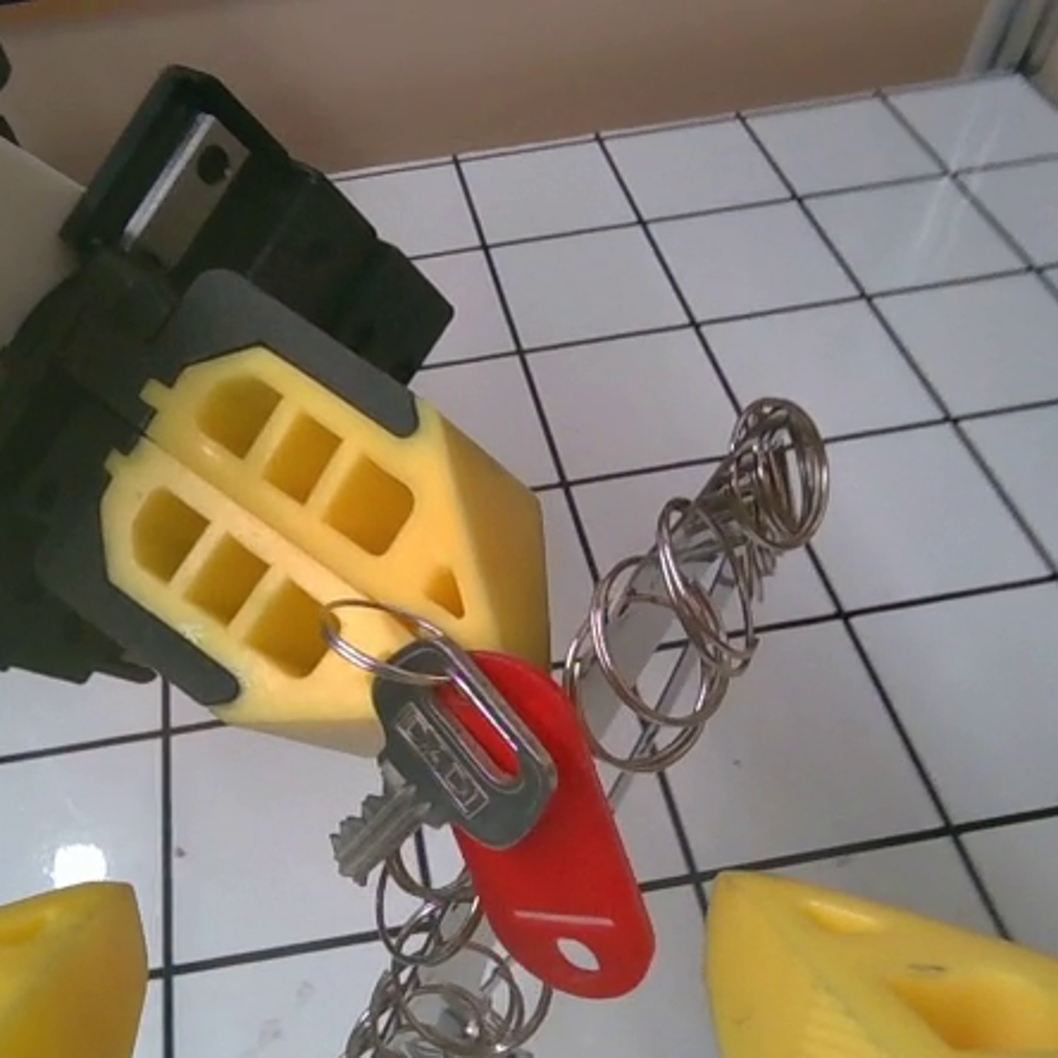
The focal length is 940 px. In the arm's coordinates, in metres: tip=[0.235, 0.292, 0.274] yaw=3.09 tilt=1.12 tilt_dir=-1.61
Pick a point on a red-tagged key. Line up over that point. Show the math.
Red-tagged key: pixel (442, 751)
Where the gripper would land: below the image
Error right in the image ≈ 0.002 m
Error up in the image ≈ 0.021 m
Image right, in the arm's axes = (cos(yaw), sin(yaw)) = (cos(3.09), sin(3.09)) = (-0.999, 0.052)
Image up, in the arm's axes = (-sin(yaw), cos(yaw)) = (-0.052, -0.999)
Move = error right × image right + error up × image up = 0.002 × (-0.999, 0.052) + 0.021 × (-0.052, -0.999) = (-0.003, -0.021) m
New position = tip + move = (0.235, 0.292) + (-0.003, -0.021) = (0.232, 0.271) m
Length of the move = √((-0.003)² + (-0.021)²) = 0.021 m
Lined up already (within 0.02 m)? 0.021 ≥ 0.02, so no
